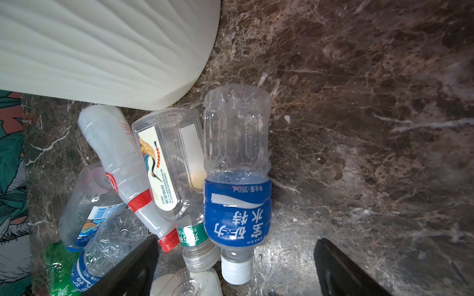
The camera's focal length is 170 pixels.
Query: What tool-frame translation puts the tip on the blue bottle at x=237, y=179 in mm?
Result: right: 1 mm, up: 11 mm, forward: 46 mm
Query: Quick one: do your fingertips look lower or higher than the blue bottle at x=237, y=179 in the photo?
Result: lower
